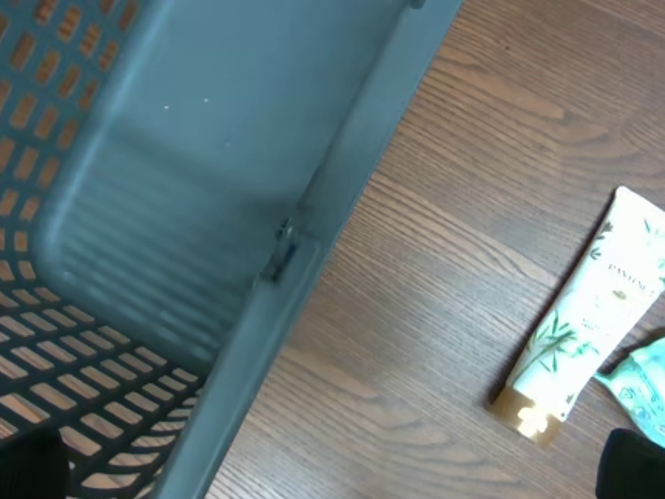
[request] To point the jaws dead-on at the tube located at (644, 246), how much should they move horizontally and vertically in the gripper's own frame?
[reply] right by 9.8 inches and down by 3.0 inches
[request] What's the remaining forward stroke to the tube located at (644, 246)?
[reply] 11.5 inches
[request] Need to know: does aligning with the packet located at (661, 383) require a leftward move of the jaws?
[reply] no
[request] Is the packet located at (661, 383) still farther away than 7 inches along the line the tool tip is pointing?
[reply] yes
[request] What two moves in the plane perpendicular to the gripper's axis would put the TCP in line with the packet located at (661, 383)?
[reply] right by 10.0 inches and down by 6.4 inches
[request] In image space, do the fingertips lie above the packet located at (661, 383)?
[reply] no
